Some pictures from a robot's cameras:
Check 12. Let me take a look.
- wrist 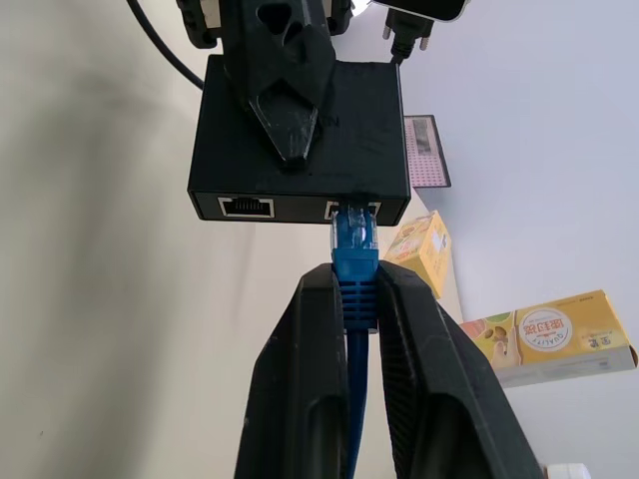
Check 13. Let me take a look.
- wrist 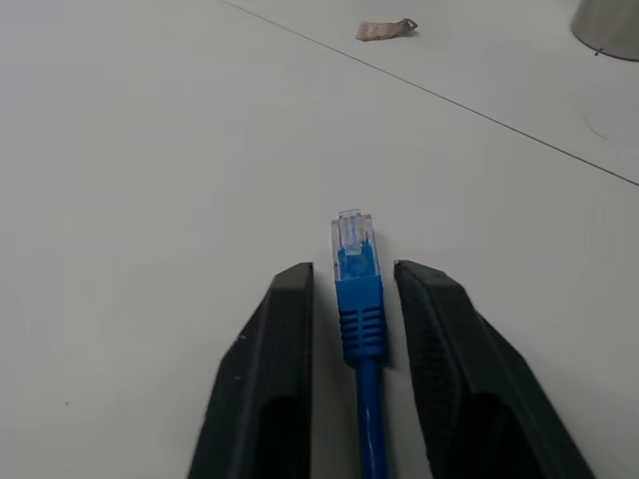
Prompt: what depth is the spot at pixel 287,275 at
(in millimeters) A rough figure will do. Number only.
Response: 90

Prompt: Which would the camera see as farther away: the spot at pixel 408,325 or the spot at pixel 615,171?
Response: spot at pixel 615,171

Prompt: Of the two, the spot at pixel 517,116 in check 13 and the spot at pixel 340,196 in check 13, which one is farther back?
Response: spot at pixel 517,116 in check 13

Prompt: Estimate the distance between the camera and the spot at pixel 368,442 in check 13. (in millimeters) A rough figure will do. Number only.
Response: 79

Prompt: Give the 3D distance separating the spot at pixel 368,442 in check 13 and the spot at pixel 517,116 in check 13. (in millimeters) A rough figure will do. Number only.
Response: 131

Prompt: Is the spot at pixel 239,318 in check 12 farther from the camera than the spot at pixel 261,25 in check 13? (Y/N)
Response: Y.

